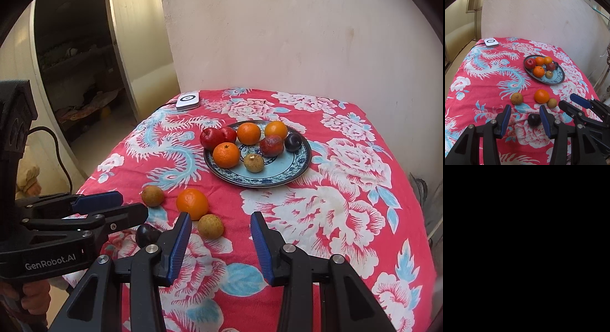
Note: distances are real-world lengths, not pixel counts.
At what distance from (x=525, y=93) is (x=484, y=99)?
96mm

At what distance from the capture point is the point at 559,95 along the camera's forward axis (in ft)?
0.67

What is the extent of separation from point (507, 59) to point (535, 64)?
10.4 centimetres

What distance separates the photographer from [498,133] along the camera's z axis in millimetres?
62

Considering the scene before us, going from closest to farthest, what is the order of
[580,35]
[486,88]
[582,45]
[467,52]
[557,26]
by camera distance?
[486,88] < [557,26] < [580,35] < [582,45] < [467,52]

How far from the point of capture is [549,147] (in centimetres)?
10.9

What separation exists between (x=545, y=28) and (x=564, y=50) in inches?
9.80

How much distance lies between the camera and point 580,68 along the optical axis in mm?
740

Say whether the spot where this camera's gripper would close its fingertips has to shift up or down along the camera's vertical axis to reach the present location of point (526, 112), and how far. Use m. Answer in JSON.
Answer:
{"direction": "down", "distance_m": 0.019}

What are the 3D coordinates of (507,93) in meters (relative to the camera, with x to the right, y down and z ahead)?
(-0.045, 0.026, 0.172)

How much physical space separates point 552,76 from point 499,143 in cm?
21.8

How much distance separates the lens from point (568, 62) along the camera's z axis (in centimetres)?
38.0

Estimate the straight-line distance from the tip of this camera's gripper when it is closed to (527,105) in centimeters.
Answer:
3.7

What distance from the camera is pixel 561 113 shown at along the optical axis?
0.17m

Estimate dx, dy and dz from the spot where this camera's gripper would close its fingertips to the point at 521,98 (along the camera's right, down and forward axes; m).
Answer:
(-0.008, -0.010, 0.023)

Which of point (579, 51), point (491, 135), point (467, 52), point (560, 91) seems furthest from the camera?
point (467, 52)

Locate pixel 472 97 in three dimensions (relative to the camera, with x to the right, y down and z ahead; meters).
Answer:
(-0.123, 0.033, 0.141)

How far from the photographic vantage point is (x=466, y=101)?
132 mm

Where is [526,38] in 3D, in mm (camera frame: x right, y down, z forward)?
(-4, -278, 429)

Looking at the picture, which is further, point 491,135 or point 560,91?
point 560,91

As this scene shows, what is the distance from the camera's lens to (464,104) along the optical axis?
0.12 metres

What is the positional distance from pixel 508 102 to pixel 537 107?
64mm

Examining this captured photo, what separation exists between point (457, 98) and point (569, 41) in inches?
27.53

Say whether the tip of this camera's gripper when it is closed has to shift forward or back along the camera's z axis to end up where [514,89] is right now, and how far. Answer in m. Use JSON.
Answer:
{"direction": "forward", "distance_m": 0.055}

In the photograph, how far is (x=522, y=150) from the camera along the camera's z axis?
10.0 centimetres

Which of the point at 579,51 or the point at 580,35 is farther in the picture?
the point at 579,51

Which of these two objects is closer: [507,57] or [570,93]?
[570,93]
